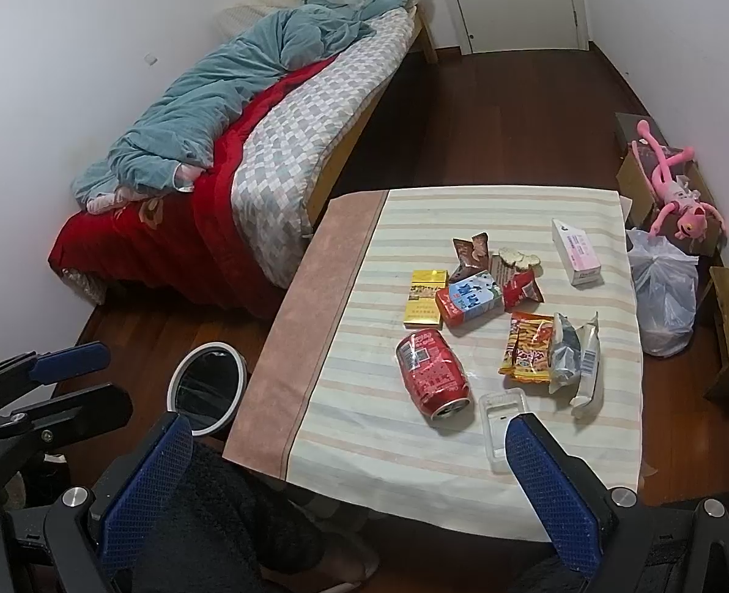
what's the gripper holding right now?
it isn't holding anything.
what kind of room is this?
a bedroom
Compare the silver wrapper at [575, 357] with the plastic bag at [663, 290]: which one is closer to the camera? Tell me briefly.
The silver wrapper, by the look of it.
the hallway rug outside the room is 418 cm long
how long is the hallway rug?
418 cm
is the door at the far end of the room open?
no, it's closed
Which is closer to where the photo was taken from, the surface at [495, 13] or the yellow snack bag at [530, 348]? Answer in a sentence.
It's the yellow snack bag at [530, 348].
